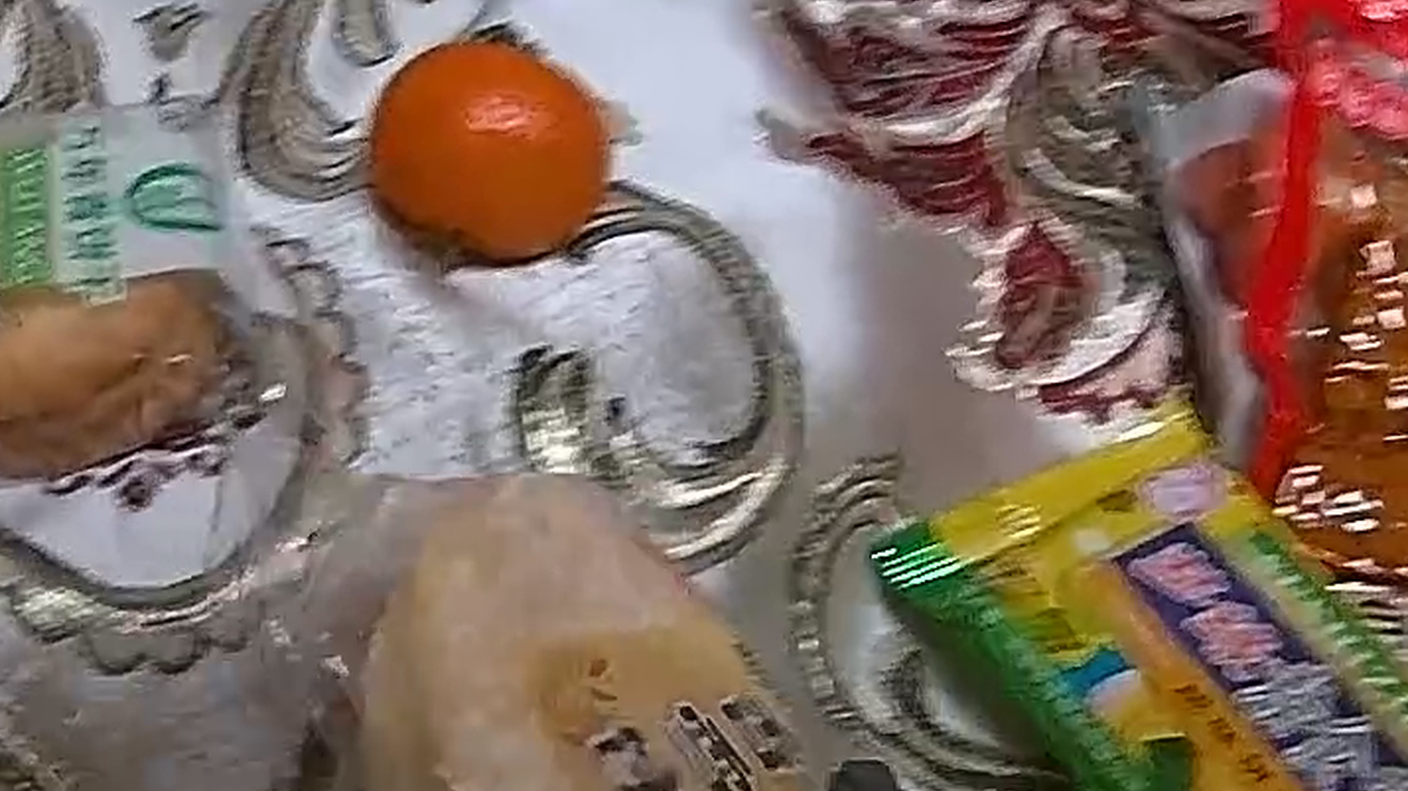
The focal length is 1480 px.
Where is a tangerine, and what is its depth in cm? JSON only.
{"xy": [490, 150], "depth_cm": 20.9}
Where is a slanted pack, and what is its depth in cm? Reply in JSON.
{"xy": [1209, 703], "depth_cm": 18.4}
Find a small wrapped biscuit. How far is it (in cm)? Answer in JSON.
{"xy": [46, 318], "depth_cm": 17.5}
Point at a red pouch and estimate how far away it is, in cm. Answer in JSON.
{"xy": [1397, 269], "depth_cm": 24.0}
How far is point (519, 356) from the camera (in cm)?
20.3
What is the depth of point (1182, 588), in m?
0.197
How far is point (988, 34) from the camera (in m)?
0.273
